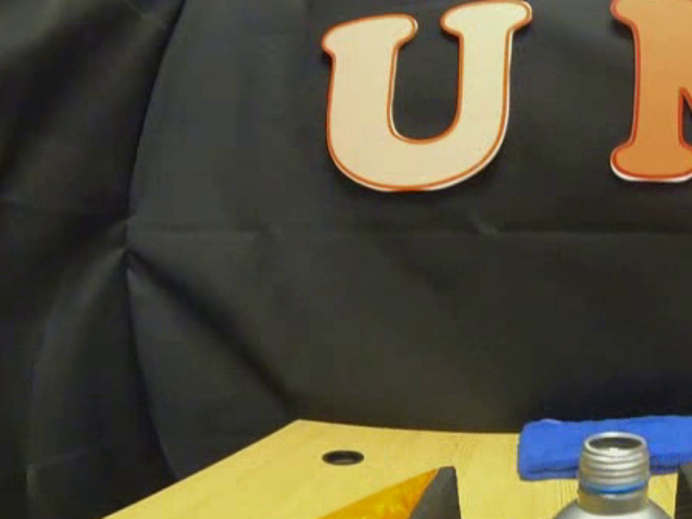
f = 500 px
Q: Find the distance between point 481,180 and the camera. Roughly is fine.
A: I'd say 56 centimetres.
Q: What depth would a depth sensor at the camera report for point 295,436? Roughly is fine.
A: Estimated at 65 centimetres.
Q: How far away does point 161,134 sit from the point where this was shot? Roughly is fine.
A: Point 161,134 sits about 79 centimetres away.
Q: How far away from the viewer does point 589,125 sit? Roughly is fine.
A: Point 589,125 sits about 50 centimetres away.
